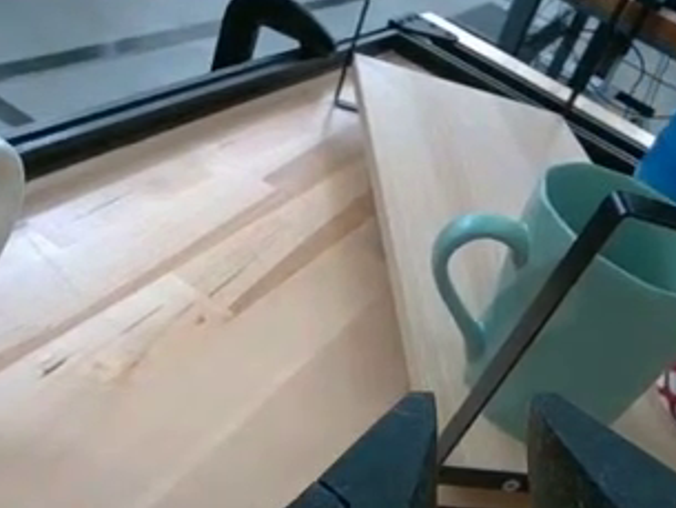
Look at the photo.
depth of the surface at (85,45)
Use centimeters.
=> Its depth is about 246.2 cm.
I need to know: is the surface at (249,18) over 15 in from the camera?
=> yes
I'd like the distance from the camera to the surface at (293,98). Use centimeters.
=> 59.6 cm or so.
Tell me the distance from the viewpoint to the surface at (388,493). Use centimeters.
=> Around 7.0 cm.
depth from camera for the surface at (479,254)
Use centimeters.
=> That's 40.7 cm.
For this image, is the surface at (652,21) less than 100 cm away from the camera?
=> no
